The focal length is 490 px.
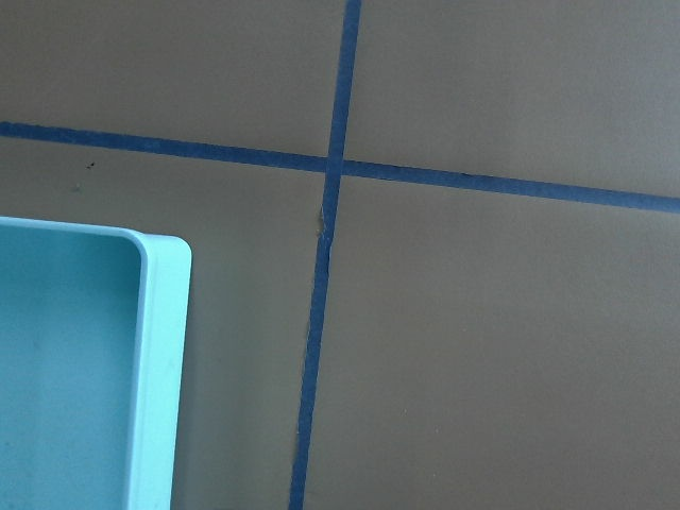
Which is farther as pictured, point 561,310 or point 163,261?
point 561,310

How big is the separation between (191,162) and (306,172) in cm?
7.7

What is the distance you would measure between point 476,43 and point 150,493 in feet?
1.118

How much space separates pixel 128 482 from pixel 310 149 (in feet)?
0.716

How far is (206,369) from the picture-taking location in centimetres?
33.6

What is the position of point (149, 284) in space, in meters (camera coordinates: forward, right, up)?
(0.231, -0.090, -0.014)

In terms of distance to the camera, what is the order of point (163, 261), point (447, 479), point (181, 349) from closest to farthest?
point (163, 261)
point (181, 349)
point (447, 479)

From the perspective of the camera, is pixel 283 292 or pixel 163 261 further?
pixel 283 292

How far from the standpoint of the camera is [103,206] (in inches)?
12.91

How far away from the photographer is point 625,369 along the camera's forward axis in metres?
0.342

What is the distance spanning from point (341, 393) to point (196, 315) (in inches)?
4.46

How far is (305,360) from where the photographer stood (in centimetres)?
33.7

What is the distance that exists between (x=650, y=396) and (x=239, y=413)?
0.287 meters

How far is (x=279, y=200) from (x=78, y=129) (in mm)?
141

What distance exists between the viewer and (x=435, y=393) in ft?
1.117

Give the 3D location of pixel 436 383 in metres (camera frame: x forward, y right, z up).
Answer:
(0.340, 0.066, -0.090)

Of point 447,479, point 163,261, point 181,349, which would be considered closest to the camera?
point 163,261

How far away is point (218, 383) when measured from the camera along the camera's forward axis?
0.337m

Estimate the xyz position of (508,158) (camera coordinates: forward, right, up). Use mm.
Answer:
(331, 112, 64)

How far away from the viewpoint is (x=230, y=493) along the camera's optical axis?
0.342m

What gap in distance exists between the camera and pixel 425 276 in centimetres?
33.5

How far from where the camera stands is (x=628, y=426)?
1.131ft

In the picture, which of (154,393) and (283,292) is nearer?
(154,393)
